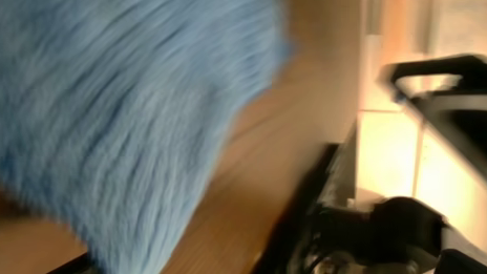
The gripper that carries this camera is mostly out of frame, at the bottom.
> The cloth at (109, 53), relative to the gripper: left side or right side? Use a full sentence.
To grasp the cloth at (109, 53), the jaws have to slide left.
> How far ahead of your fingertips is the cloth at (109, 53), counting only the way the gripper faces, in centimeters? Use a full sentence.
Along the tool axis, the cloth at (109, 53) sits beyond the tool tip by 8.0 cm.
